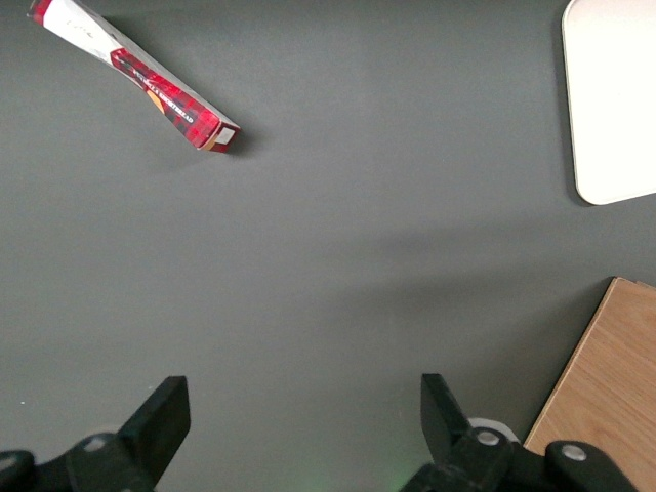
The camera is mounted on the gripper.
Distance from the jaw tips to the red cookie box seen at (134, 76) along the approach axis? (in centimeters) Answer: 28.0 centimeters
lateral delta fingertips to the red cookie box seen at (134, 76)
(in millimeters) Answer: left by 189 millimeters
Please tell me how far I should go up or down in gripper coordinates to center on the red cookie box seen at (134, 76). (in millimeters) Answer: up by 189 millimeters
